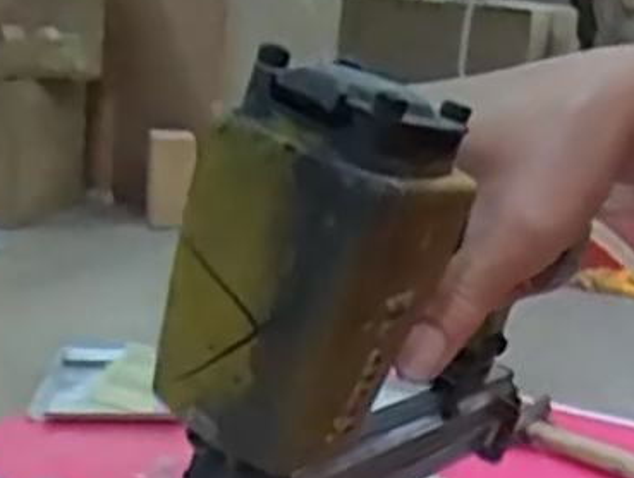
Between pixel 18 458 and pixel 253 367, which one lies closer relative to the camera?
pixel 253 367

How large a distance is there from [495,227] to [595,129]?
0.153ft

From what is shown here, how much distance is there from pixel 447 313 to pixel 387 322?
4.4 cm

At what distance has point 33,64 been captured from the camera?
1455 mm

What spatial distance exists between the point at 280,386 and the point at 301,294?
0.081ft

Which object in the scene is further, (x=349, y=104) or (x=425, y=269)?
(x=425, y=269)

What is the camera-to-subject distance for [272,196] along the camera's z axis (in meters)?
0.262

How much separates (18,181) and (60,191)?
0.075 meters

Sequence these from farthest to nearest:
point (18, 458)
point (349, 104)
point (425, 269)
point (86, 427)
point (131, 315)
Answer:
1. point (131, 315)
2. point (86, 427)
3. point (18, 458)
4. point (425, 269)
5. point (349, 104)

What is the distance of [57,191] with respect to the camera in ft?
5.319

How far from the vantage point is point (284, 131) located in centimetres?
25.9

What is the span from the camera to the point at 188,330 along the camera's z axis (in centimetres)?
28.1

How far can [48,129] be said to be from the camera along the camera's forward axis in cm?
152.3

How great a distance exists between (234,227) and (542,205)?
0.355ft

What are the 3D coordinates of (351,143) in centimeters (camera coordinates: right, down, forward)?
(0.8, -2.3, 25.4)

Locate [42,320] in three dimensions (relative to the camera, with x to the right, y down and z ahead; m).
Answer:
(-0.298, 0.088, 1.147)

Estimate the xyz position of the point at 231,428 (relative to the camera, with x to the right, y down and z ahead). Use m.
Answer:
(-0.023, 0.050, 0.279)

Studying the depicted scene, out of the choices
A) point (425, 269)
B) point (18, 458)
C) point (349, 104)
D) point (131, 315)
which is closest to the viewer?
point (349, 104)

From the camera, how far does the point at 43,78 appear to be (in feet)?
4.850

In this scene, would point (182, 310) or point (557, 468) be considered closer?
point (182, 310)

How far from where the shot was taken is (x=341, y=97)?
255 millimetres

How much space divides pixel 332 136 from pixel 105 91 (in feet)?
4.308

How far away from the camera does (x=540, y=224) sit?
0.328 meters
